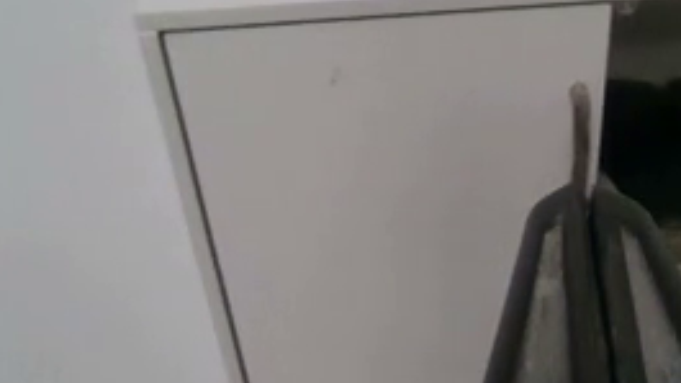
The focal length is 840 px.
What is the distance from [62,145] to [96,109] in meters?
0.051

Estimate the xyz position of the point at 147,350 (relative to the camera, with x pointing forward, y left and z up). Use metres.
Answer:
(1.010, 0.213, -0.183)

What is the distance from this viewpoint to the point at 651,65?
32.89 inches

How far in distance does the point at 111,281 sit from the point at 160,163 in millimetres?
160

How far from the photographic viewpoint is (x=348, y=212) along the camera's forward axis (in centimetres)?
55.3

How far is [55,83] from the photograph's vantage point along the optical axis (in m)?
0.828

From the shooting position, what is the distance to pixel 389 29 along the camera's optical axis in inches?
19.22

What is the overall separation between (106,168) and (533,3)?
520mm

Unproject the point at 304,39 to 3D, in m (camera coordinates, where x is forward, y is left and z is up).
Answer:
(0.489, 0.017, 0.084)

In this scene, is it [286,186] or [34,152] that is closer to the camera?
[286,186]

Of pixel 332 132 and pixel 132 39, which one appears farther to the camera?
pixel 132 39

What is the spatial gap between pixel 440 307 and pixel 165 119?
23.2cm

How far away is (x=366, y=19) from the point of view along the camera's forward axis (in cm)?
48.6

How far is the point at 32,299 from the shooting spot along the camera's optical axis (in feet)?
3.145

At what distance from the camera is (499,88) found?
0.512m

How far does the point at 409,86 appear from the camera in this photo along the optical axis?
50.9 cm

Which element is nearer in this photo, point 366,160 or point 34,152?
point 366,160

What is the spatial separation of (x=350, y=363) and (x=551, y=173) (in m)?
0.208

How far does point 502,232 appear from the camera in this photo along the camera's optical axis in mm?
573

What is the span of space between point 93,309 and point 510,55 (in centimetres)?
63.0

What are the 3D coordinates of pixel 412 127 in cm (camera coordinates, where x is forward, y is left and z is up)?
(52.2, -4.5, 3.9)
